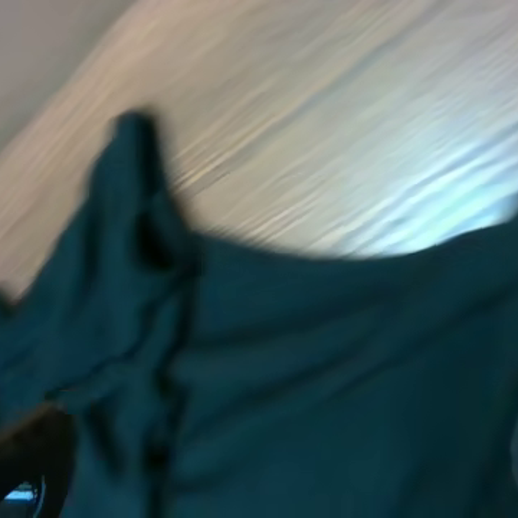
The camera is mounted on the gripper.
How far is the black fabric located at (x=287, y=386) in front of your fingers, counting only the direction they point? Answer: 16.0 centimeters
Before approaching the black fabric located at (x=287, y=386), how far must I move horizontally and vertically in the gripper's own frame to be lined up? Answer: left 0.5 centimeters, down 12.4 centimeters
